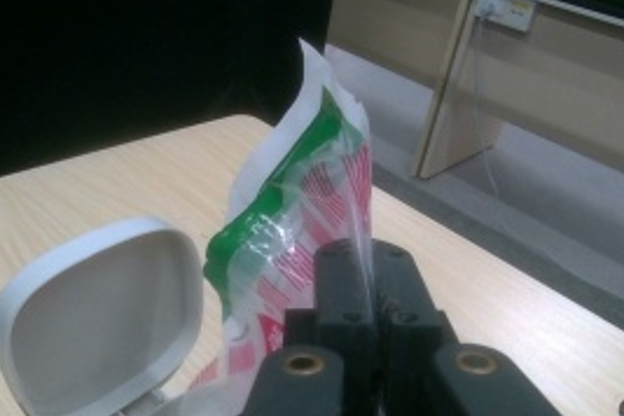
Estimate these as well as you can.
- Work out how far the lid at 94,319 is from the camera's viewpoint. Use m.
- Approximately 0.176 meters.
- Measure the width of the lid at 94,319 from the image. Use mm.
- 77 millimeters wide.
